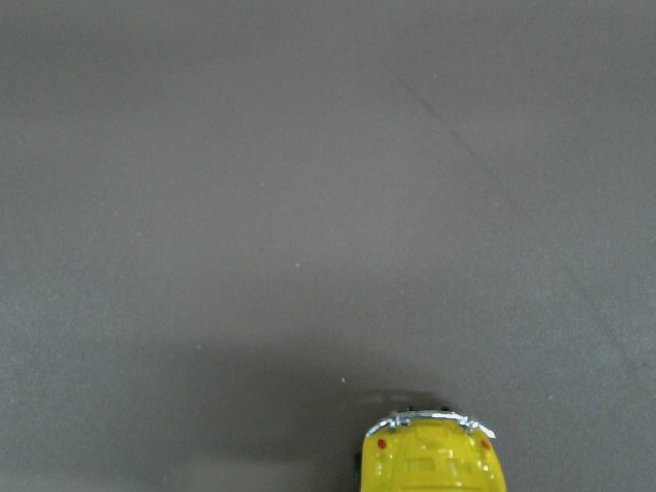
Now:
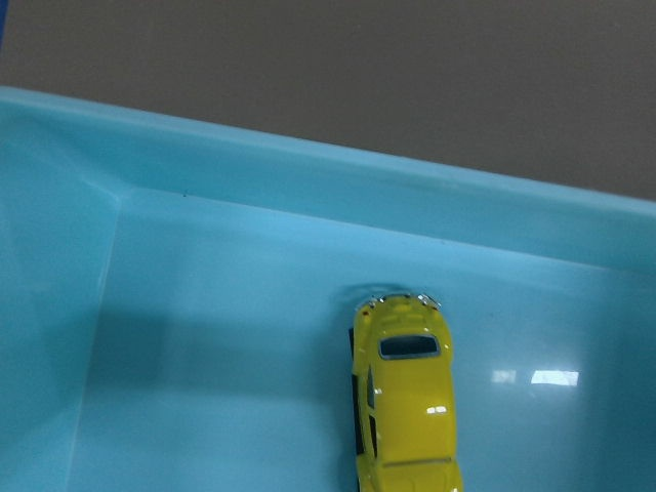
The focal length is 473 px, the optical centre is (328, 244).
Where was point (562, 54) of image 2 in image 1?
out of view
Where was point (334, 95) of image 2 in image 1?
out of view
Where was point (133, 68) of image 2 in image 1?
out of view
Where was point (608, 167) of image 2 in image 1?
out of view
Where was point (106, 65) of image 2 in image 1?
out of view
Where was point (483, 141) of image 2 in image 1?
out of view
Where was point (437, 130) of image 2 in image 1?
out of view
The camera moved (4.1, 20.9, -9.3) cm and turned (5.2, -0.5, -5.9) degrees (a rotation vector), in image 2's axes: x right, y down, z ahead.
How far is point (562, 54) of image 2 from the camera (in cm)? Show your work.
Match in image 1: out of view, so can't triangulate
Depth by eye ≈ 25.5 cm
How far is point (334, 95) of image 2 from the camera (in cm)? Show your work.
Match in image 1: out of view, so can't triangulate
Depth by eye ≈ 25.1 cm
